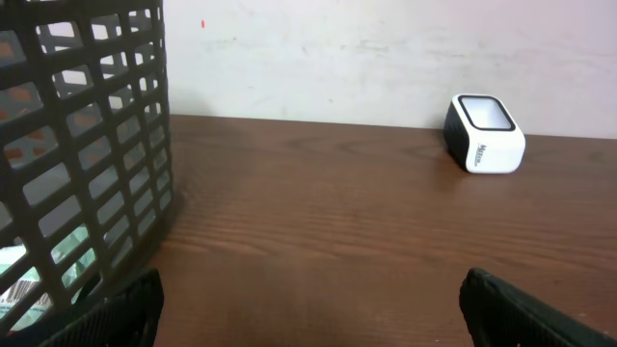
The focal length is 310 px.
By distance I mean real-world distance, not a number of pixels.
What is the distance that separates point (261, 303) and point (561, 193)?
442mm

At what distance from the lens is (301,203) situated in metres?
0.394

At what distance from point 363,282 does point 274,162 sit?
241 mm

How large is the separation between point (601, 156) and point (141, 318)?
2.386 ft

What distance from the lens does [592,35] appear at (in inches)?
20.49

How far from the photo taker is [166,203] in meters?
0.311

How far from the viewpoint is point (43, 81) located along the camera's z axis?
154 millimetres

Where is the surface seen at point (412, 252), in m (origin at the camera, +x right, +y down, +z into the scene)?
(0.108, 0.083, 0.334)

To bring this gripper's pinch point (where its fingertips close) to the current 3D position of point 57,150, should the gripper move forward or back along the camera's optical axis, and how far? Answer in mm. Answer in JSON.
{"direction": "forward", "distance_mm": 76}

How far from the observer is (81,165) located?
191 millimetres

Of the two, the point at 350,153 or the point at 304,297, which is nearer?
the point at 304,297

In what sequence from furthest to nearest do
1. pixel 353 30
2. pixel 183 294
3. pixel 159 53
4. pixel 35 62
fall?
pixel 353 30 > pixel 183 294 > pixel 159 53 > pixel 35 62

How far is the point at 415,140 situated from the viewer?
0.565 m

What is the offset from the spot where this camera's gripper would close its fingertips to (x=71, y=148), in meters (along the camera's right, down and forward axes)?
(-0.137, -0.048, 0.084)

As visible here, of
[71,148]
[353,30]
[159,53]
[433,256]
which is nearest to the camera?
[71,148]

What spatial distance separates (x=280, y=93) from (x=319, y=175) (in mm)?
215

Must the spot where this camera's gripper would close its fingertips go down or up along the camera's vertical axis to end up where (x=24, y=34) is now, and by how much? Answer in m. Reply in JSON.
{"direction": "up", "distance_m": 0.097}

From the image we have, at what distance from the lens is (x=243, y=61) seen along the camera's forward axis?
0.556m

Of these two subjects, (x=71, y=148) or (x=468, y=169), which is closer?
(x=71, y=148)

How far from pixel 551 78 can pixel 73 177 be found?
709mm

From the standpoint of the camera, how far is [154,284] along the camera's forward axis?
9.4 cm

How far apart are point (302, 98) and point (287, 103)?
1.15 inches

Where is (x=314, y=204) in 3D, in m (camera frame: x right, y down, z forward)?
(0.005, 0.038, 0.393)

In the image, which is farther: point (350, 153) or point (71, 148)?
point (350, 153)

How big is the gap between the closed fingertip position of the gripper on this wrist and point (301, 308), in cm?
19.4

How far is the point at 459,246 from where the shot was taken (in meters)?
0.344

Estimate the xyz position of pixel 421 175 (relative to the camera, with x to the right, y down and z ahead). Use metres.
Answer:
(0.164, 0.002, 0.463)
